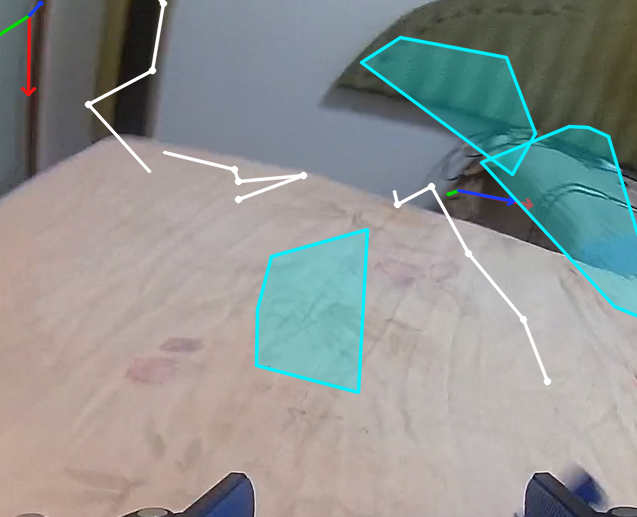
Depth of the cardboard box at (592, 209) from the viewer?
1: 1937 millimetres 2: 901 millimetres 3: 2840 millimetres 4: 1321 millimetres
2
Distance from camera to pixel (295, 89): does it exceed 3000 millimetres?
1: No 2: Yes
1
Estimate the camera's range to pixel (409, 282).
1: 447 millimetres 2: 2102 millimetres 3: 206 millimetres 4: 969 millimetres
1
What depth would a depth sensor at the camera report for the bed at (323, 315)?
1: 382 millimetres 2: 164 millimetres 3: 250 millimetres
1
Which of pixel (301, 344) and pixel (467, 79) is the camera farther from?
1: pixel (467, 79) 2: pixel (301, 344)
1
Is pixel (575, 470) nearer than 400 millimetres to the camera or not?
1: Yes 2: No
1
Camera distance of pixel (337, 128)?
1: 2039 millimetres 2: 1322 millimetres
2
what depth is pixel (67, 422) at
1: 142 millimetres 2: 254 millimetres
2
